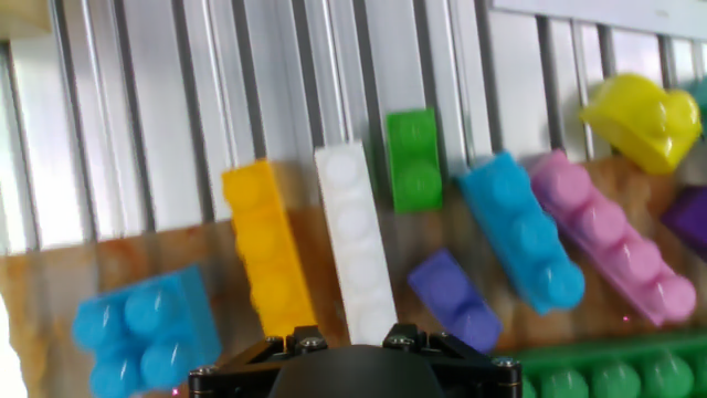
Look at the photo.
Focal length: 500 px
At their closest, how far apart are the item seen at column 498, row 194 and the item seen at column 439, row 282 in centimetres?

1.9 cm

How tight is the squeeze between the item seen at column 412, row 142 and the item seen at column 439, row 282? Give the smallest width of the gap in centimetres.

2.8 cm

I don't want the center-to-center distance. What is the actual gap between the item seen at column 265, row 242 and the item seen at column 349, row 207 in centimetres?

2.1 cm

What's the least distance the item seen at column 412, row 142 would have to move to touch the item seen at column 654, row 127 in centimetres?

9.8 cm

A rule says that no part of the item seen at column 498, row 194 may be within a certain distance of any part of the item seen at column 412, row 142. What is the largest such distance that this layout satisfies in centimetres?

1.3 cm

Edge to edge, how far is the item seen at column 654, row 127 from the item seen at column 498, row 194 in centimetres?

6.6 cm

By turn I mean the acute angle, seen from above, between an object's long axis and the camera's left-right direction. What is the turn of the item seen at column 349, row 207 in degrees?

79 degrees

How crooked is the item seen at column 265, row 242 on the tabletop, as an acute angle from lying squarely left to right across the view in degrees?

74 degrees

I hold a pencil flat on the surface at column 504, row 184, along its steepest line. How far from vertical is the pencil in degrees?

79 degrees

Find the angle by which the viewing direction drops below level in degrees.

89 degrees

